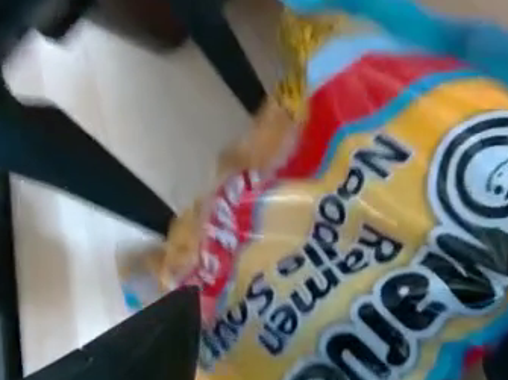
How far must the arm move sideways so the gripper is aligned with the packet? Measure in centimetres.

right: 1.5 centimeters

To aim straight at the packet, how far up or down in the gripper's frame should the gripper travel? Measure in centimetres.

up: 4.0 centimeters

